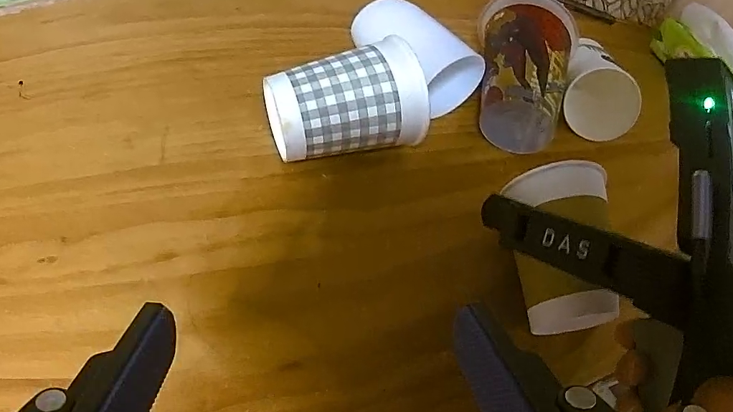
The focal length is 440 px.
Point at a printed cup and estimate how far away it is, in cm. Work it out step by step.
Position in the image: (363, 97)
Endpoints: (336, 54), (359, 149)
Apparent size = sqrt((359 - 336)^2 + (149 - 54)^2) = 98 px
Real size: about 5.7 cm
Distance from the camera = focal length * real size / apparent size = 440 * 5.7 / 98 = 25.6 cm
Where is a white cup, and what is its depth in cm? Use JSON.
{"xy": [602, 97], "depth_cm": 30.5}
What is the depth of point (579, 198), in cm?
20.2
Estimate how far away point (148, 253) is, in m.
0.228
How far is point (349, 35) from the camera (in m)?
0.367
